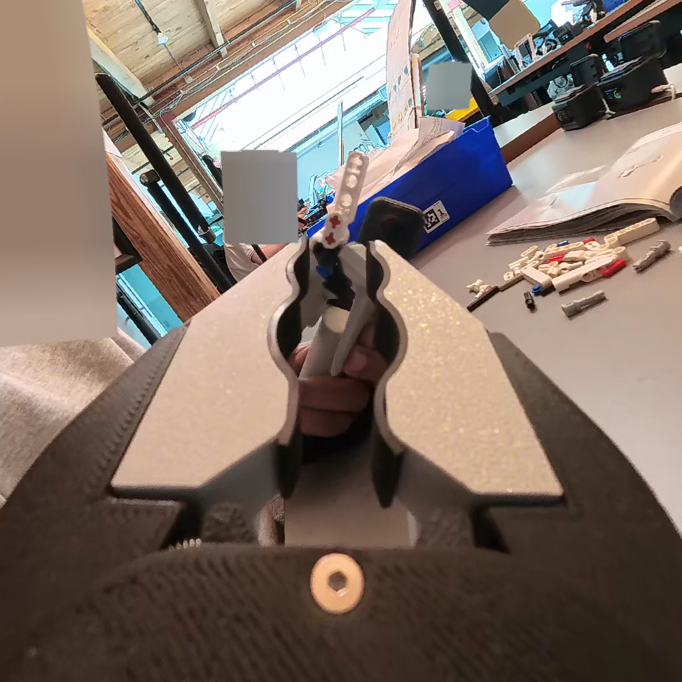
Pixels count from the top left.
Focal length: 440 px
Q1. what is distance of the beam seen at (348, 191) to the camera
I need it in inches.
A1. 6.6 in.

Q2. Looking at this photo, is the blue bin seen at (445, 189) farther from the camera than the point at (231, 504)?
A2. Yes.

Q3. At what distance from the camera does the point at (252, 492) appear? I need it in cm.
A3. 7.3 cm.

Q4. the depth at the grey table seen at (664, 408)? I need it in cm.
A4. 17.8 cm.

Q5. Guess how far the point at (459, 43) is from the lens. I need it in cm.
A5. 144.4 cm.

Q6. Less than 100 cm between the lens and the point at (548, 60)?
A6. No.

